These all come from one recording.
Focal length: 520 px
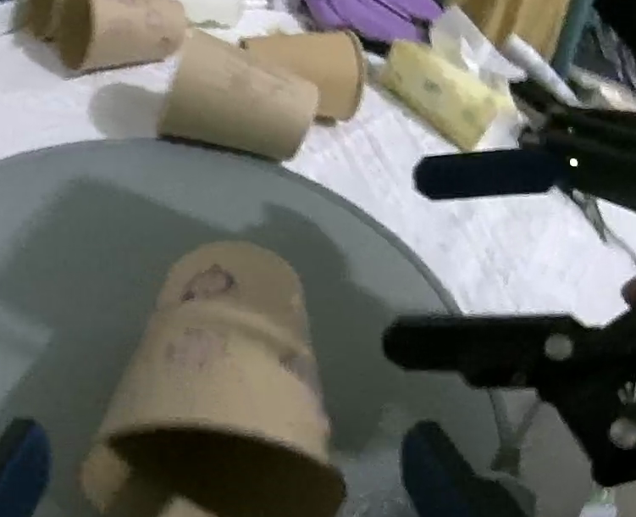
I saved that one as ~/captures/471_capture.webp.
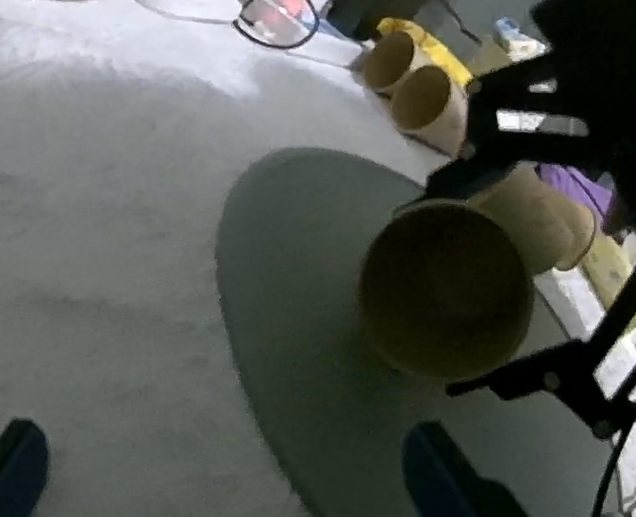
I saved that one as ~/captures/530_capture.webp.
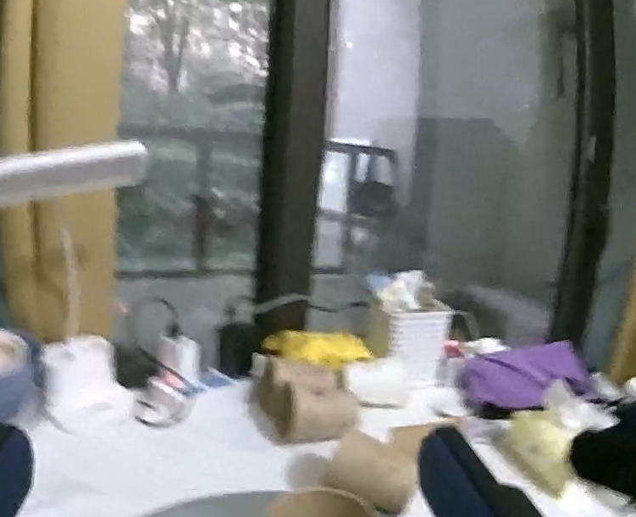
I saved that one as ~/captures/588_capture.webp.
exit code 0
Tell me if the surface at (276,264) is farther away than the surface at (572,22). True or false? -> False
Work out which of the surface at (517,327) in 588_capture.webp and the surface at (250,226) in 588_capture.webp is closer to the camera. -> The surface at (250,226) in 588_capture.webp
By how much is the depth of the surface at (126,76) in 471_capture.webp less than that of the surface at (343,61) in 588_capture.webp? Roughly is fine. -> 0.45m
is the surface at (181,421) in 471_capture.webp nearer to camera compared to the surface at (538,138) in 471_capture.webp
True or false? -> True
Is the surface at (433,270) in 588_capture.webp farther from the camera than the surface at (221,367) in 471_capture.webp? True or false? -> True
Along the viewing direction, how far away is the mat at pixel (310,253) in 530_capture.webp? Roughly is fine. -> 0.23m
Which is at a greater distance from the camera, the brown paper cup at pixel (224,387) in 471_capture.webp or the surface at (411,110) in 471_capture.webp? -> The surface at (411,110) in 471_capture.webp
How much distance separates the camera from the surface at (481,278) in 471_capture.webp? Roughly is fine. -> 0.31m
